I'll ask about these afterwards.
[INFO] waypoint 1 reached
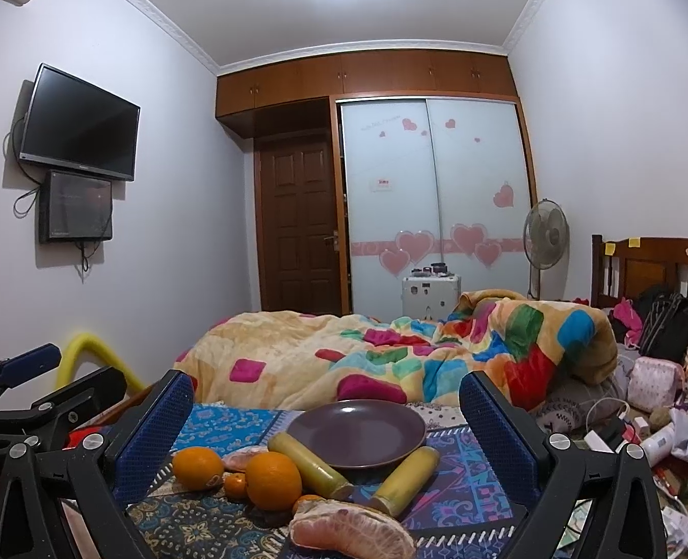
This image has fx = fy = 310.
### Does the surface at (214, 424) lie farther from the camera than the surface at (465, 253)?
no

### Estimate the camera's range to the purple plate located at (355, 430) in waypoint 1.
around 0.428 m

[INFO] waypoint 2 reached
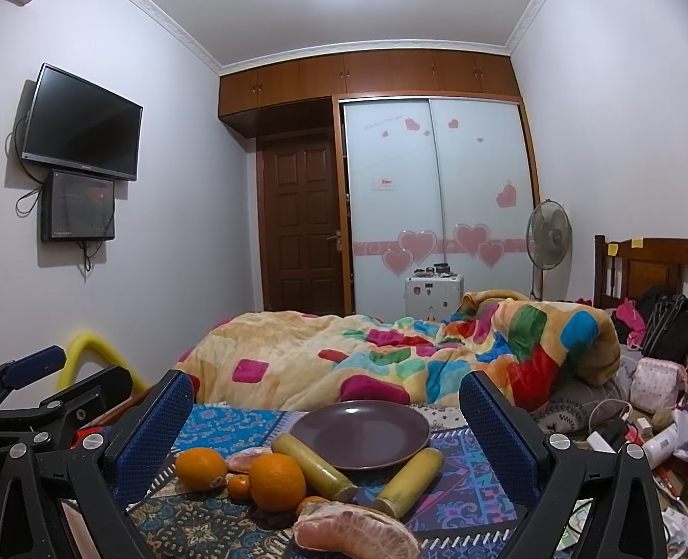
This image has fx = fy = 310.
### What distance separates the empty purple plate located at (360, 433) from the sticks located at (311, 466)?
around 0.145 m

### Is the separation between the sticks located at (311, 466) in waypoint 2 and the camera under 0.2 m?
no

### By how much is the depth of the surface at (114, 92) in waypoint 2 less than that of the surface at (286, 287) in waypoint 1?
1.979 m

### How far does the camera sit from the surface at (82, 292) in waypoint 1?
around 1.053 m

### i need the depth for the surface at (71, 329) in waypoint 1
around 0.965 m

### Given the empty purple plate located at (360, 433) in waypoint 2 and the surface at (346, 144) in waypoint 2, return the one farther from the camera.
the surface at (346, 144) in waypoint 2

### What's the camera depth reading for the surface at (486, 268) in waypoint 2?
around 2.161 m

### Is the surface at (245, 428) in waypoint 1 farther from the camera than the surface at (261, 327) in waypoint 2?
no

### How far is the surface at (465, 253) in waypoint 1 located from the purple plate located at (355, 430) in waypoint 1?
around 2.009 m

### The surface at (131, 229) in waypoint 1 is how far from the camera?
around 1.419 m

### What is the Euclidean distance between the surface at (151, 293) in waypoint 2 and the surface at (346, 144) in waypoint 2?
around 1.719 m

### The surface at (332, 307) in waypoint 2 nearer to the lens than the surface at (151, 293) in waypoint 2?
no

